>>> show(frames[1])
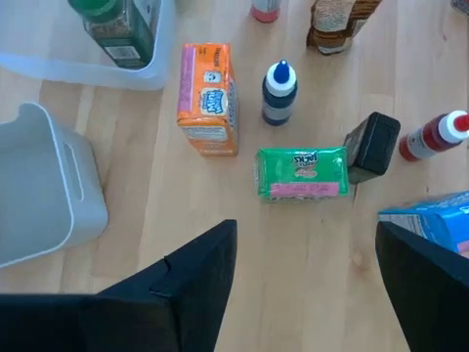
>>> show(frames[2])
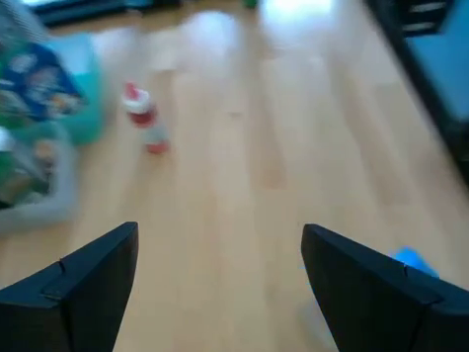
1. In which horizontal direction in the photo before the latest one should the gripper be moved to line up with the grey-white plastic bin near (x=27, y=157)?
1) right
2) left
2
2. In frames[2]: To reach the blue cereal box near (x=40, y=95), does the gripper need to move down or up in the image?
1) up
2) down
1
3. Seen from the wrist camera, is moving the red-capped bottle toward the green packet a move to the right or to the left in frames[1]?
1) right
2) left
2
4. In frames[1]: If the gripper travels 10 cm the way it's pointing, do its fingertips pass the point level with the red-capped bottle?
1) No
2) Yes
1
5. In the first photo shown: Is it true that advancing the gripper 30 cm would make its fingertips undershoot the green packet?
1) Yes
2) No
2
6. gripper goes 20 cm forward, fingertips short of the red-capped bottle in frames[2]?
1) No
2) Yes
2
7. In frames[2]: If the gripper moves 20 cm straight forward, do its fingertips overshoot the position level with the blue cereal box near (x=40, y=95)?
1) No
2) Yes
1
